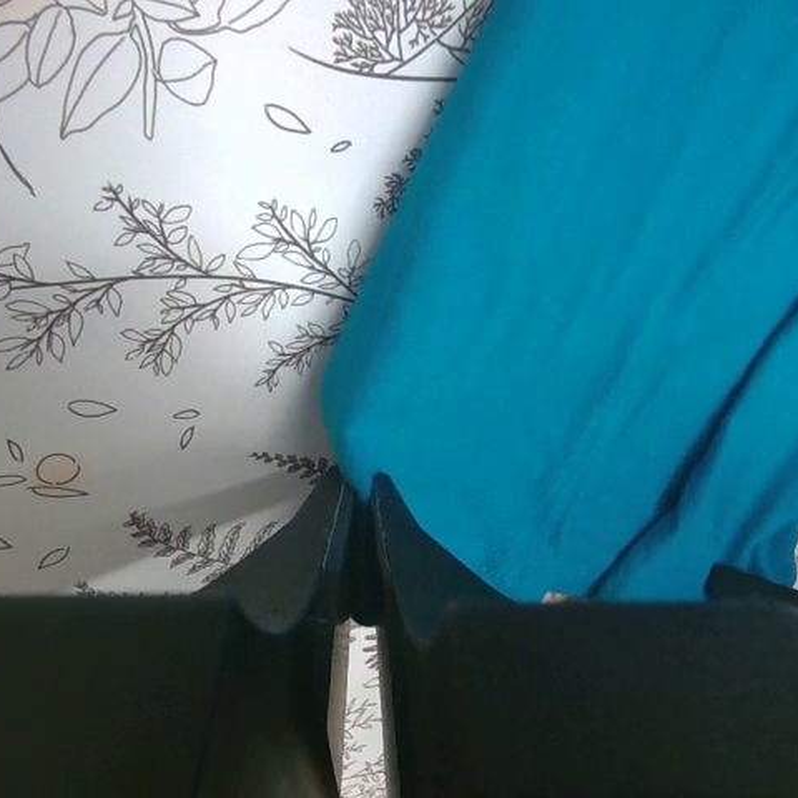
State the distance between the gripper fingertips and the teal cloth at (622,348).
Estimated at 8.1 cm.

